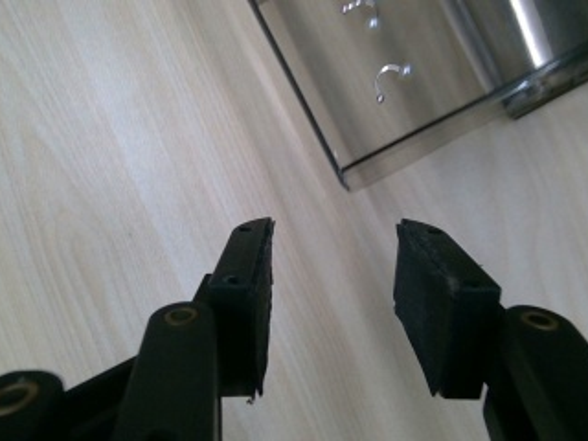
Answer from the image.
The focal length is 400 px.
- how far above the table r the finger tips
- around 6.3cm
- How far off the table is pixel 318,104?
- around 0.0cm
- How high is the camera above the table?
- around 17.6cm
